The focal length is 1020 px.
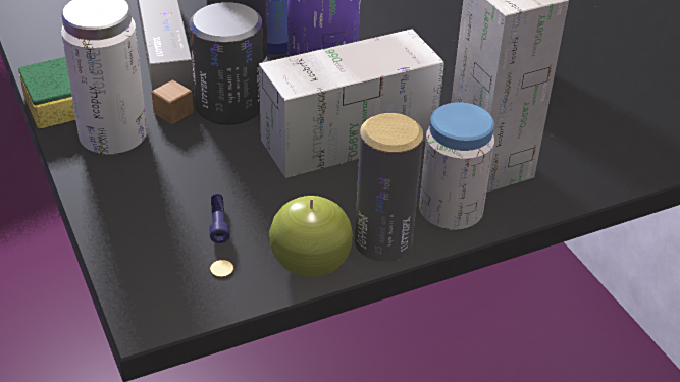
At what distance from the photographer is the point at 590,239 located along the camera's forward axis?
81.91 inches

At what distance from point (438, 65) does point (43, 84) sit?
412 mm

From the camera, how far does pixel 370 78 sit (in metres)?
0.98

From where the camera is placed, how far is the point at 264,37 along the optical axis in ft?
3.72

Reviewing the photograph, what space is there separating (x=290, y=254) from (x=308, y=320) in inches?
2.71

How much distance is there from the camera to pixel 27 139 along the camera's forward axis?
2392 mm

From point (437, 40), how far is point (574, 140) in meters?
0.23

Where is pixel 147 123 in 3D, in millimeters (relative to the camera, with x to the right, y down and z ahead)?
(-204, -71, 1078)

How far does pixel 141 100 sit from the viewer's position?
102.1cm

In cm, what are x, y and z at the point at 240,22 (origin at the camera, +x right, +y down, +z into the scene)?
(-10.1, -17.0, 102.9)

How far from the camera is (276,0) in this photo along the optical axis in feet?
3.74

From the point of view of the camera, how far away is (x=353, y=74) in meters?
0.99

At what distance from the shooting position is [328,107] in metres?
0.98

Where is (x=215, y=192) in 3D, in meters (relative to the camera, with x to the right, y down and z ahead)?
(-0.121, 0.001, 0.997)

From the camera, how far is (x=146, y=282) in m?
0.90
